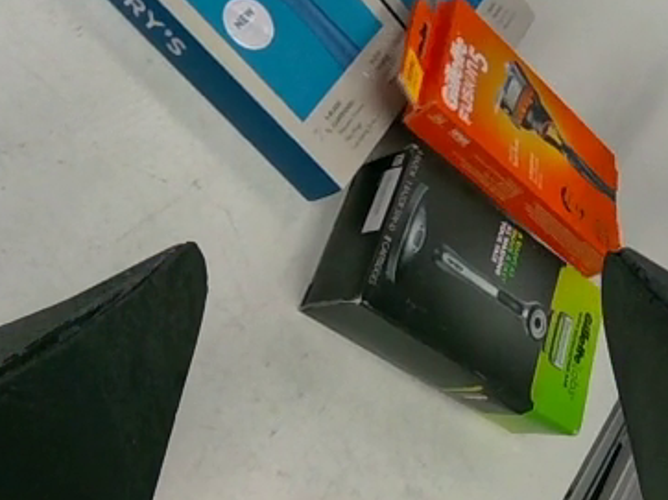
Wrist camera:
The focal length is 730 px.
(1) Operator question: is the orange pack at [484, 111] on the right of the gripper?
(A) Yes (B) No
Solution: A
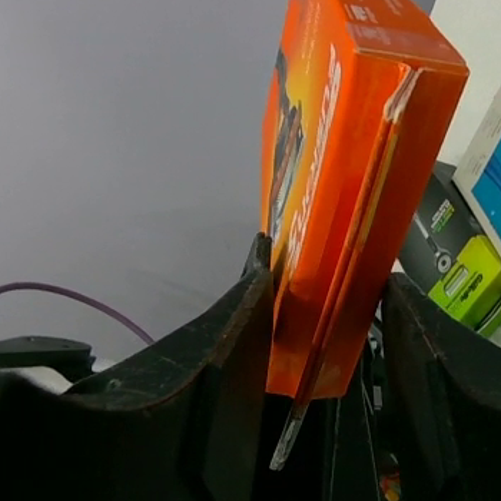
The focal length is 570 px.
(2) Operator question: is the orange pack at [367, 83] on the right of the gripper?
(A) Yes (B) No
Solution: A
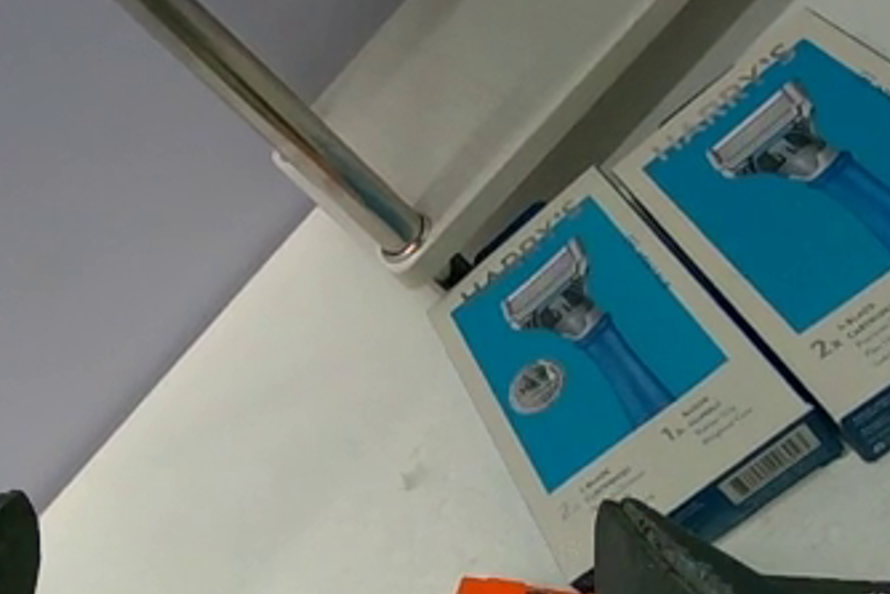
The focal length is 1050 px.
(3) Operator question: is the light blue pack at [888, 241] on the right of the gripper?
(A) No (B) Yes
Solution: B
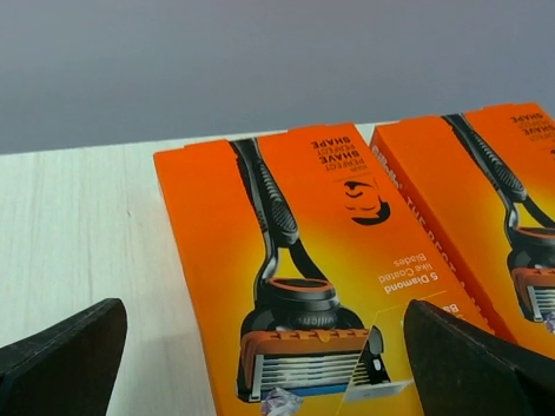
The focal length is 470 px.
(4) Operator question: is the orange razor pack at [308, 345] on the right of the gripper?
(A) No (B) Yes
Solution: B
